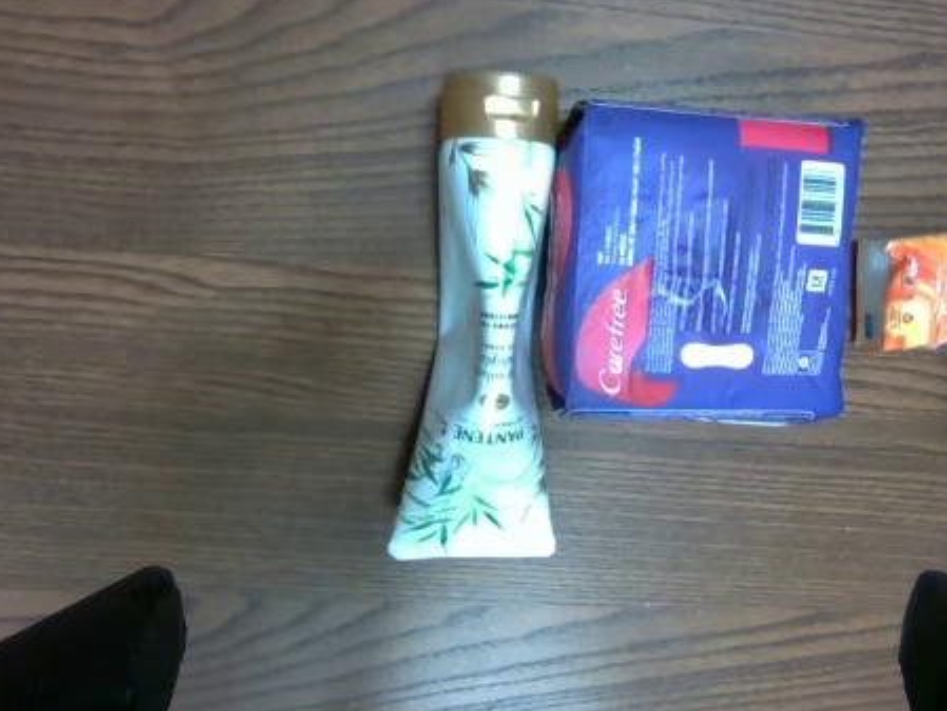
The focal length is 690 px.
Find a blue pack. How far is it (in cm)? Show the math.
Position in the image: (697, 281)
Edges: (549, 255), (850, 277)
Apparent span = sqrt((850 - 549)^2 + (277 - 255)^2) = 302 px
True span: about 12.1 cm
Distance from the camera = focal length * true span / apparent span = 690 * 12.1 / 302 = 27.6 cm
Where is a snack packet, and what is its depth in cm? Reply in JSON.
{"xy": [941, 294], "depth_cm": 30.6}
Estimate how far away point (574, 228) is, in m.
0.266
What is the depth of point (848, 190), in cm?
27.0
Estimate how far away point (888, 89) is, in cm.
32.1
